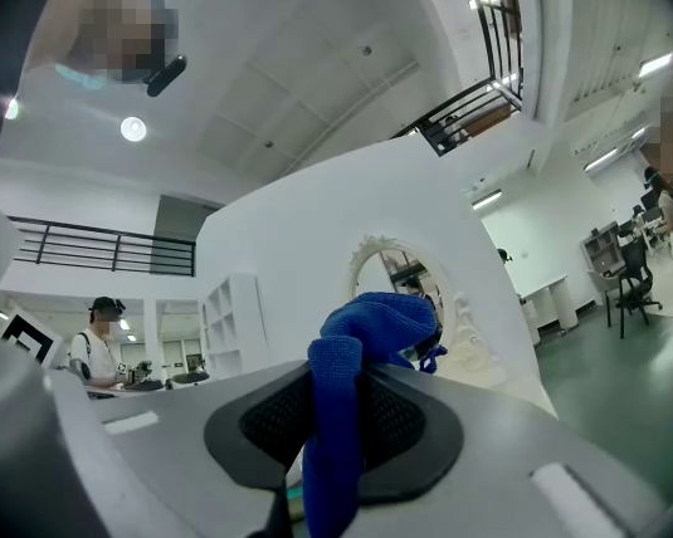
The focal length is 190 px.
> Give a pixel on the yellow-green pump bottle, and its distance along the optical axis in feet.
This photo doesn't show any yellow-green pump bottle.
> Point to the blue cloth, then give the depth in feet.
(360,338), 0.3ft
